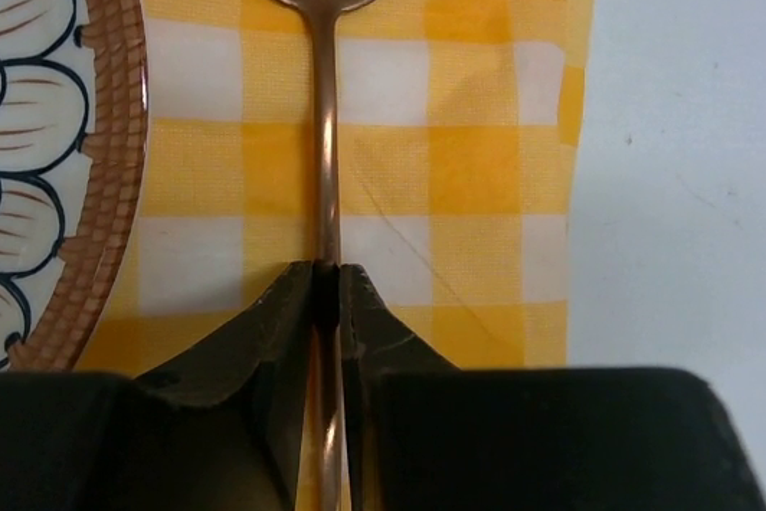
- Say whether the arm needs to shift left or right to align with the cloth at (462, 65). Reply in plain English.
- To reach the cloth, the hand has to go right.
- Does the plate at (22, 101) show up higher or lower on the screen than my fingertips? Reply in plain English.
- The plate at (22, 101) is higher in the picture.
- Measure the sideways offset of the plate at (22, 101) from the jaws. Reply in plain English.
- The left/right displacement of the plate relative to the tool tip is 6.5 cm to the left.
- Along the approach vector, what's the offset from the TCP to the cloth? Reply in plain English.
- The approach depth from the fingertips to the cloth is about 5.5 cm.
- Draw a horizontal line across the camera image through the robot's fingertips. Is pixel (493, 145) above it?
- Yes.
